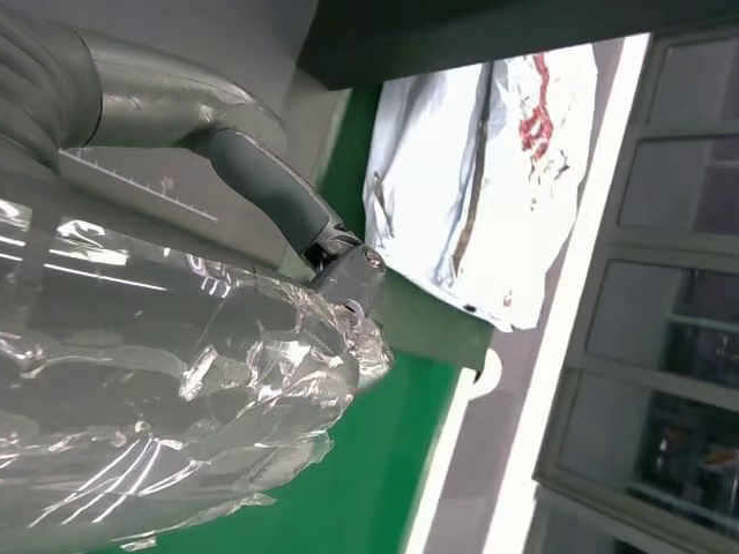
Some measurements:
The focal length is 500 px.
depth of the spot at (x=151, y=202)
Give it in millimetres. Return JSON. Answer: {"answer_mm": 320}
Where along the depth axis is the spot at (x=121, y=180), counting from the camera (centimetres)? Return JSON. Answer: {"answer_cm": 30.6}
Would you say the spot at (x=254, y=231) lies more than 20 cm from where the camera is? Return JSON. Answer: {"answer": true}
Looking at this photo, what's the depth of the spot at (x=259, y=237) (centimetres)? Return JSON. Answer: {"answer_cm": 37.6}
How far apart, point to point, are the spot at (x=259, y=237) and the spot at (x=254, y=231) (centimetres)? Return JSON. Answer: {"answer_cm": 0.6}
